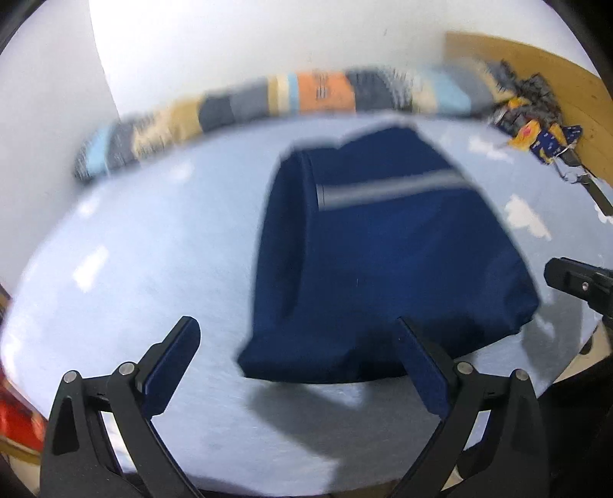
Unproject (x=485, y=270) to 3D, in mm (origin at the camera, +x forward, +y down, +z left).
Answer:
(160, 17, -172)

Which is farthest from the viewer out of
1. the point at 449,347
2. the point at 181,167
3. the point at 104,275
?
the point at 181,167

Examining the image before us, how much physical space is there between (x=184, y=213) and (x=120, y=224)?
193mm

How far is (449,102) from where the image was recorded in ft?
1.668

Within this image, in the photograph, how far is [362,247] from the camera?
213 millimetres

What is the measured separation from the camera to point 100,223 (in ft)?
1.429

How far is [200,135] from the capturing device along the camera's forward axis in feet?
2.030

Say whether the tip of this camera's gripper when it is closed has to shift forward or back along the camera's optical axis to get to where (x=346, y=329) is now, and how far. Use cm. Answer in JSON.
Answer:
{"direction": "forward", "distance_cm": 3.3}

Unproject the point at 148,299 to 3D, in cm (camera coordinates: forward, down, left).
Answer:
(25.2, 6.1, 18.3)

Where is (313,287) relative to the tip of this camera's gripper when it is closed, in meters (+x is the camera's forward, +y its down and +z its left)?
(0.066, -0.004, -0.016)

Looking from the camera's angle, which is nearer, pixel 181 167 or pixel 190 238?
pixel 190 238

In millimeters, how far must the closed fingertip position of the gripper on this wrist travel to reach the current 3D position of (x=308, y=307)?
56

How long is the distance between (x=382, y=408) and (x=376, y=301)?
0.290ft

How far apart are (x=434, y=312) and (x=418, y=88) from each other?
28.29 inches

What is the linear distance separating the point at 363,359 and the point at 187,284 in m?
0.213

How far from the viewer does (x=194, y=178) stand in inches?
18.55

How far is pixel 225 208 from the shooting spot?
0.359 m

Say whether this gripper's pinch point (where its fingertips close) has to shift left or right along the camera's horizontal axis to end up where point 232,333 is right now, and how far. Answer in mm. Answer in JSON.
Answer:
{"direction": "left", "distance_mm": 59}

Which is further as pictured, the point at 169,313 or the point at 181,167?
the point at 181,167

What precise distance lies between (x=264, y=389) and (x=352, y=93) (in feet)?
2.361

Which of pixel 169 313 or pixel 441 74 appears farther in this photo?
pixel 441 74

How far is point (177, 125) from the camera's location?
1.942ft

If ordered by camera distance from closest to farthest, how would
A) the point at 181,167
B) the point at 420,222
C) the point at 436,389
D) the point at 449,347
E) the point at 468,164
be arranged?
the point at 436,389 < the point at 449,347 < the point at 420,222 < the point at 468,164 < the point at 181,167

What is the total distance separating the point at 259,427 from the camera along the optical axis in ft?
0.486

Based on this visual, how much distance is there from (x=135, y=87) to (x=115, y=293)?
1198 millimetres

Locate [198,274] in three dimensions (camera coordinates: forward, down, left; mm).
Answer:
(269, 28, 117)

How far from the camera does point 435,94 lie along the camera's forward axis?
0.516 m
